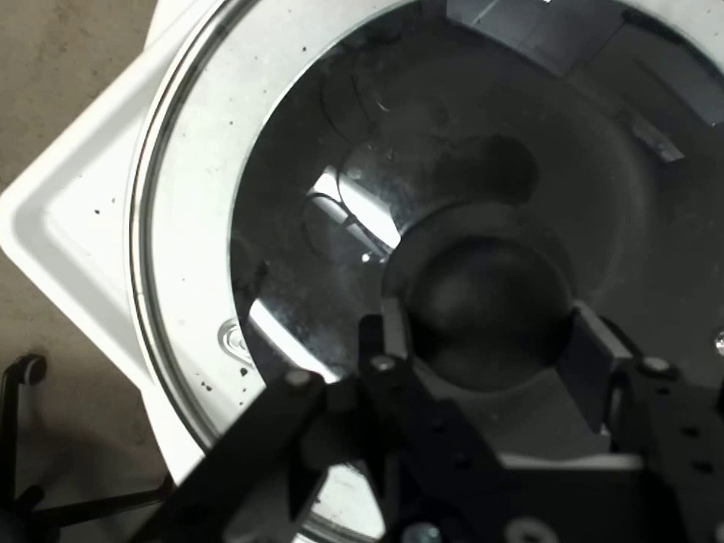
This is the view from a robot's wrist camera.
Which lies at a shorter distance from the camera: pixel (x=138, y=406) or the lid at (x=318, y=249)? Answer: the lid at (x=318, y=249)
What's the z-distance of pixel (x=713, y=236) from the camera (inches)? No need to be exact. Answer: 7 inches
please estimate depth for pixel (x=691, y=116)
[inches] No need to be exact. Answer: 7 inches
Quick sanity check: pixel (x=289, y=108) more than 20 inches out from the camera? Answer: no
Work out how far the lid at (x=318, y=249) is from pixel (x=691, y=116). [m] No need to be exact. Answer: 0.14 metres
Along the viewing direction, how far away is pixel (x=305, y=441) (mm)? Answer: 109 millimetres
